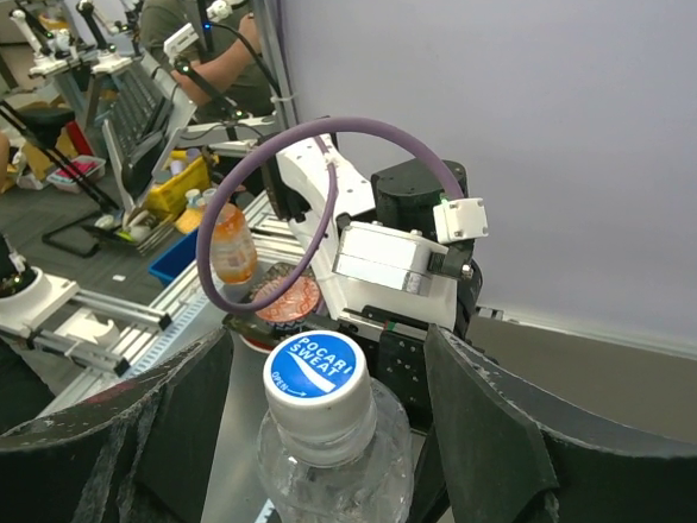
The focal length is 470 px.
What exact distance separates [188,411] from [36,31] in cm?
337.9

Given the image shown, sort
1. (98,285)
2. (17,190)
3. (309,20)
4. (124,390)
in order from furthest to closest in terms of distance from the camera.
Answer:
(17,190) → (98,285) → (309,20) → (124,390)

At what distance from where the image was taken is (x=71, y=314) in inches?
39.22

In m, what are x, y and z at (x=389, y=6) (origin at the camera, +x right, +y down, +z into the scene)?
(0.056, -0.350, 0.646)

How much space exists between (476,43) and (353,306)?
1.678 ft

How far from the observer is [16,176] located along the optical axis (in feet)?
10.757

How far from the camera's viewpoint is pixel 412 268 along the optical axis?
20.0 centimetres

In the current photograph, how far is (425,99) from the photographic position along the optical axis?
0.706 m

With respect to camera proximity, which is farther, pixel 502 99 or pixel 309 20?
pixel 309 20

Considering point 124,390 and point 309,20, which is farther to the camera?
point 309,20

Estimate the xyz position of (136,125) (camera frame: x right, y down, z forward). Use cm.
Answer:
(-34.9, -22.4, 76.0)

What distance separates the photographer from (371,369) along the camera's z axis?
265 millimetres

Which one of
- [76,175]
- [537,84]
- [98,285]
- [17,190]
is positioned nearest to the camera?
[537,84]

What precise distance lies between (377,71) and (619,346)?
571 millimetres

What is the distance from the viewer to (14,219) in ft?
9.993

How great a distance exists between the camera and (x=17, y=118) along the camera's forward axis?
2404 millimetres

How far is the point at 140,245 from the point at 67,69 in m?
1.267

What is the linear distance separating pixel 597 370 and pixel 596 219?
230 millimetres

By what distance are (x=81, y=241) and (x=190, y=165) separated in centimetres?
76.6

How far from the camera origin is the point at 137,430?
76 millimetres

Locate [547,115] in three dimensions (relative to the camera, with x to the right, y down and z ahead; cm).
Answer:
(27.3, -19.9, 64.5)

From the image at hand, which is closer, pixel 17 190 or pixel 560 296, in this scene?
pixel 560 296

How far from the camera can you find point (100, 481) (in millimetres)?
64
